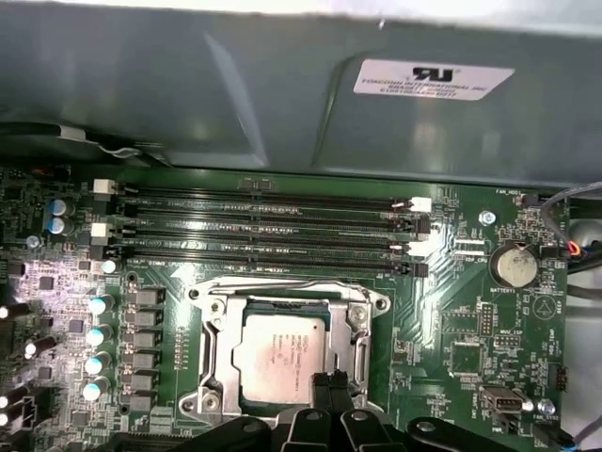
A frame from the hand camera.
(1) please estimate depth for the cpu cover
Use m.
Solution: 0.185 m
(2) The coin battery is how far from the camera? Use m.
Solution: 0.184 m
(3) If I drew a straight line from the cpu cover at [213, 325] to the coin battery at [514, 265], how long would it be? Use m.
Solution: 0.152 m
